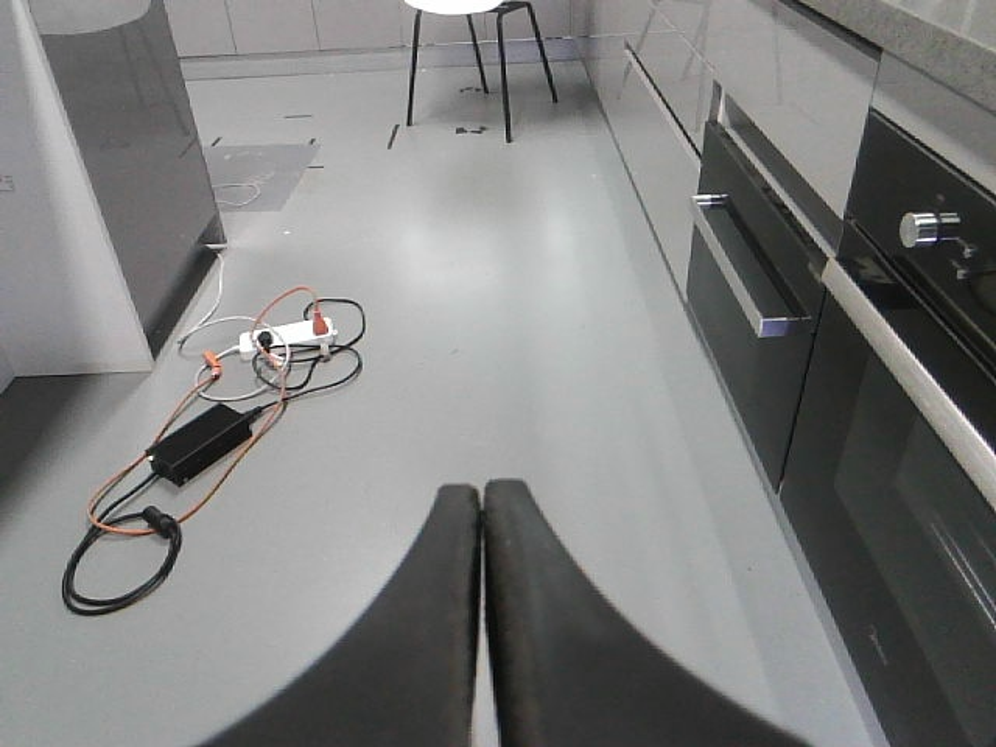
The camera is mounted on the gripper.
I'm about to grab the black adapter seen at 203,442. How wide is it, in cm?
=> Close to 10.0 cm.
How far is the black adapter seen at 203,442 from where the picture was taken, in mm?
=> Maybe 1442 mm.
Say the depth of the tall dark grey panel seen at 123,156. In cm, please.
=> It's about 167.4 cm away.
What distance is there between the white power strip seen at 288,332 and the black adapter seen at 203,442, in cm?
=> Roughly 41.2 cm in a straight line.
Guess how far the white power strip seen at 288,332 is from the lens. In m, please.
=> Maybe 1.789 m.
